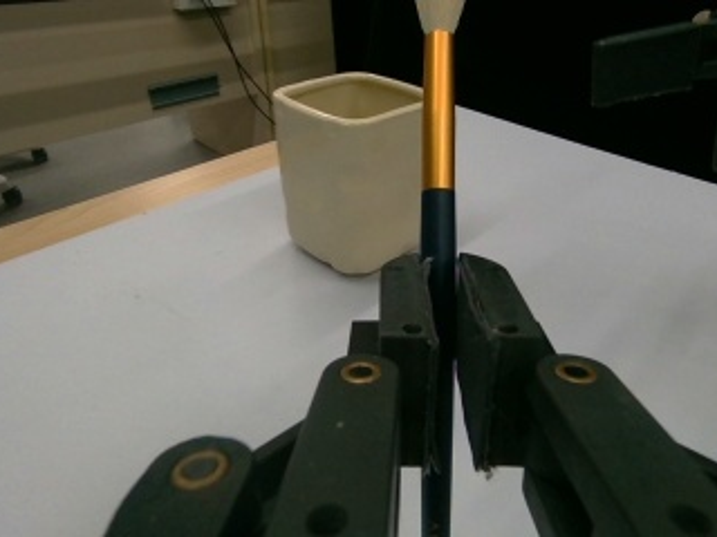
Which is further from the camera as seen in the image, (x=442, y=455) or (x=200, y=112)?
(x=200, y=112)

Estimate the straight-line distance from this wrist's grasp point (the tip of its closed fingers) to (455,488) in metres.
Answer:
0.129

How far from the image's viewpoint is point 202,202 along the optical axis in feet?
1.349

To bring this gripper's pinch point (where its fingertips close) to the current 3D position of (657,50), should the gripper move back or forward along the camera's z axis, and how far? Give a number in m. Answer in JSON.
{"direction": "forward", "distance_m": 0.065}

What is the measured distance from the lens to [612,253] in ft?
1.127

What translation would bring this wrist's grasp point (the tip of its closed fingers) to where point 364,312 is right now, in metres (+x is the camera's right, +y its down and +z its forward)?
(-0.013, 0.019, 0.185)

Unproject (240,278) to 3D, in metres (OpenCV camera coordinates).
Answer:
(-0.077, 0.007, 0.327)

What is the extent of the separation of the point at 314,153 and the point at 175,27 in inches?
49.86

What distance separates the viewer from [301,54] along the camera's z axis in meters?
1.572

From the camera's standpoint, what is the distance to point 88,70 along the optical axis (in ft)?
4.073

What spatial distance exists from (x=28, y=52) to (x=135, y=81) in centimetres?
23.6

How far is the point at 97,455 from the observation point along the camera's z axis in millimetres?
222

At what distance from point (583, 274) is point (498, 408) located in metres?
0.292

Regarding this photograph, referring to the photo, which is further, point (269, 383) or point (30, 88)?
point (30, 88)

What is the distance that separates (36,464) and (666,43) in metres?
0.311

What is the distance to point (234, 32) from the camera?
4.617 feet

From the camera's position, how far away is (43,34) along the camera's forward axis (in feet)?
3.776

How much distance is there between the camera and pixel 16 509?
0.204 metres

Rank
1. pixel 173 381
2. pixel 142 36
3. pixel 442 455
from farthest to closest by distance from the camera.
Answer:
pixel 142 36 → pixel 173 381 → pixel 442 455

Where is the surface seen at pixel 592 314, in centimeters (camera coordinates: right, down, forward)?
(14.6, 2.9, 29.2)

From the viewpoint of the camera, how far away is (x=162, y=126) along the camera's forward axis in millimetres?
2203

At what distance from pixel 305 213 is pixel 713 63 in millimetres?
223

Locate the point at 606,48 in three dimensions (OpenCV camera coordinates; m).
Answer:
(0.094, -0.084, 0.177)

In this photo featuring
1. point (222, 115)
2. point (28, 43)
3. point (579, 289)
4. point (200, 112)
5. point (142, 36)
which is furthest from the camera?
point (200, 112)

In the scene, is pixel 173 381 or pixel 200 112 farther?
pixel 200 112

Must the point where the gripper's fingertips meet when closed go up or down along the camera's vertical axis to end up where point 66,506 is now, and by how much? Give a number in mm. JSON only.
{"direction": "down", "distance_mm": 89}

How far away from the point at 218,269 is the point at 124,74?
119.8 cm
